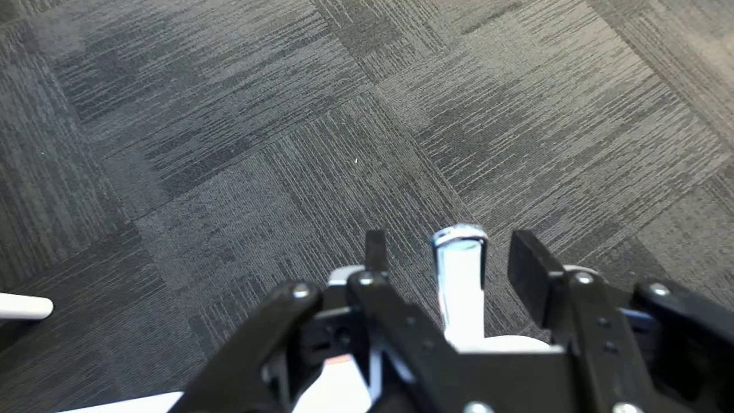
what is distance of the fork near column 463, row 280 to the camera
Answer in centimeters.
The depth is 14.0 centimeters.

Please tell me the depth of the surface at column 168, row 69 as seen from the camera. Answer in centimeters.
Looks like 102.0 centimeters.

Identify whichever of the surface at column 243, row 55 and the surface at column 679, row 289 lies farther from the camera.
The surface at column 243, row 55 is further.

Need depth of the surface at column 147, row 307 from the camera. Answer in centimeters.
Somewhere near 86.1 centimeters.

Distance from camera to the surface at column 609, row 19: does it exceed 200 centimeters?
No.

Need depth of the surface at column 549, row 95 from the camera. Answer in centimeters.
Roughly 104.5 centimeters.

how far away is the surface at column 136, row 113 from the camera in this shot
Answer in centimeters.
Approximately 98.2 centimeters.

